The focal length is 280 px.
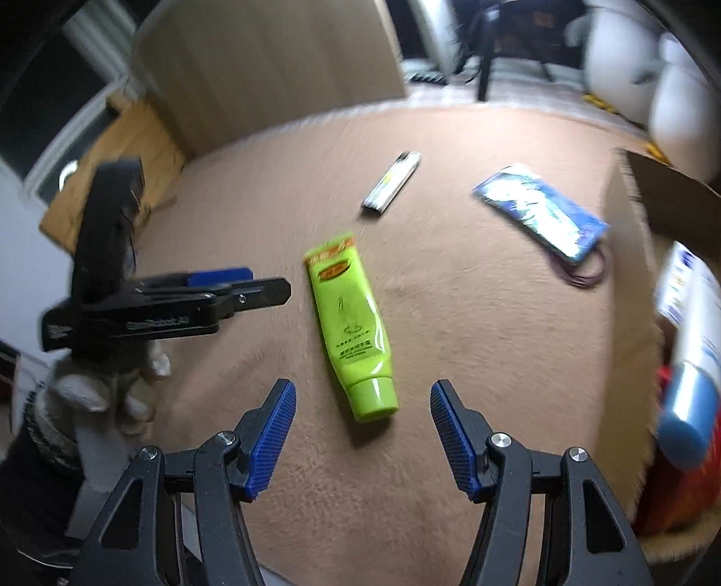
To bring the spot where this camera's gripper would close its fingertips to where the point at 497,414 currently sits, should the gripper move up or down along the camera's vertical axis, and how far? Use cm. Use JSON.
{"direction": "down", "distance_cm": 2.3}

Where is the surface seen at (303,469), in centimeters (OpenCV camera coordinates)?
(-4.0, 10.7, 16.7)

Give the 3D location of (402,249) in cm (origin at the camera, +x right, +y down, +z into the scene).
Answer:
(3.1, -4.9, 21.1)

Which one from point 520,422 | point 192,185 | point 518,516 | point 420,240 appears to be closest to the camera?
point 518,516

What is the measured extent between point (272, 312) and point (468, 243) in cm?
16.8

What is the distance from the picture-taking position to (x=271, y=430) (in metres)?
0.09

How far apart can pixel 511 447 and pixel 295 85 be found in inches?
20.89

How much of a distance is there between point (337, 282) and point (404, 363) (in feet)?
0.26

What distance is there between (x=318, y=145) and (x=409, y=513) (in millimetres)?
410

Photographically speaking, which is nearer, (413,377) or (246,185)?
(413,377)

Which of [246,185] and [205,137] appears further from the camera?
[205,137]

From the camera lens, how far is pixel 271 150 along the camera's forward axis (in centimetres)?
37.9

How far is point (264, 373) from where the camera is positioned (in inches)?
8.23

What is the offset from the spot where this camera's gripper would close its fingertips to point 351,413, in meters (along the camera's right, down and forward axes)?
(-0.008, 0.028, 0.044)

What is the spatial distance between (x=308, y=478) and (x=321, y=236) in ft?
0.66

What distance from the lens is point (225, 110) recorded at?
1.347 feet

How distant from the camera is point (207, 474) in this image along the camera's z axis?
5.7cm

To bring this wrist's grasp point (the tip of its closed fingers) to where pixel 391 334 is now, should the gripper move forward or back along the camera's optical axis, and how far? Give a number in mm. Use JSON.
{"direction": "forward", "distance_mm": 57}

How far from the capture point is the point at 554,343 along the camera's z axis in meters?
0.14

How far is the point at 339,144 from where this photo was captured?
0.31m

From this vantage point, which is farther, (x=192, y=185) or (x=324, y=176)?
(x=192, y=185)

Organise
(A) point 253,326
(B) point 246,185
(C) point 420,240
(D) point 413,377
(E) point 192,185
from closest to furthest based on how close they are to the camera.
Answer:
(D) point 413,377, (C) point 420,240, (A) point 253,326, (B) point 246,185, (E) point 192,185

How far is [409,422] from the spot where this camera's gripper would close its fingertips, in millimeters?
50

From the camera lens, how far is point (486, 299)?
6.76 inches

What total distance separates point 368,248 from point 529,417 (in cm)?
17.1

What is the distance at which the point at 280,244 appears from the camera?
0.26 m

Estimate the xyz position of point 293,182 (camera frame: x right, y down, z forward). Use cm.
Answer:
(-8.5, -16.0, 30.7)
